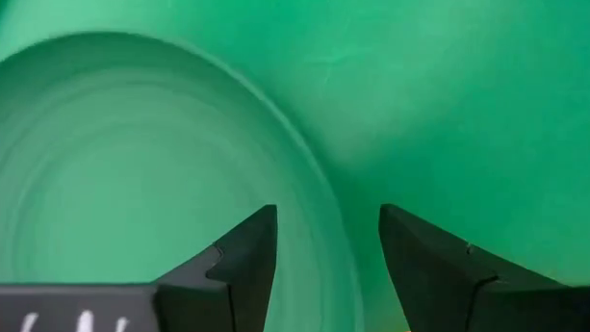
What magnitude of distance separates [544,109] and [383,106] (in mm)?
68

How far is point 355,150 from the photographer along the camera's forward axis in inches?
5.97

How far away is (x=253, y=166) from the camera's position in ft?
0.534

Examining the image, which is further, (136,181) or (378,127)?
(136,181)

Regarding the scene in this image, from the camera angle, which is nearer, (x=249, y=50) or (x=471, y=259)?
(x=471, y=259)

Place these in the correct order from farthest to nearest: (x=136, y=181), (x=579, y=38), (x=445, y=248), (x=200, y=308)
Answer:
(x=136, y=181), (x=579, y=38), (x=445, y=248), (x=200, y=308)

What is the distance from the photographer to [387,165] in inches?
5.84

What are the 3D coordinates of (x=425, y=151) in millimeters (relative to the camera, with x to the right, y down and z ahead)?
(61, -7, 145)

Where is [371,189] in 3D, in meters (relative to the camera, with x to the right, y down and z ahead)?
(0.037, 0.011, 0.150)

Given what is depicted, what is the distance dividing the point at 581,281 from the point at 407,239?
4.26 inches

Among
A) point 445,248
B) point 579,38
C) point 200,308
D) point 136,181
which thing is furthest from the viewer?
point 136,181

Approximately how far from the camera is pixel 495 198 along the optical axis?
0.452ft

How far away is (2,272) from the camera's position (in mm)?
201

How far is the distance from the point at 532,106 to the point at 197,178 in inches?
6.47

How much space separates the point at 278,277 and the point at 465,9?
156 mm

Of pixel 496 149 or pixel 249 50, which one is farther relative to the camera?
pixel 249 50

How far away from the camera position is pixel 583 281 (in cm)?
12.9

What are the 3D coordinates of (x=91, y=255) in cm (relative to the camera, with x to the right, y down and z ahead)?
(-12.1, 5.4, 18.5)

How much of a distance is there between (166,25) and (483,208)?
0.190m

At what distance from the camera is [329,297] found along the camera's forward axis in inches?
6.04

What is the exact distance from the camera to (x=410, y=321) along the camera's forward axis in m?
0.082

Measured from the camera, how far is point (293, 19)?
16.0cm

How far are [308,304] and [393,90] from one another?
0.371ft
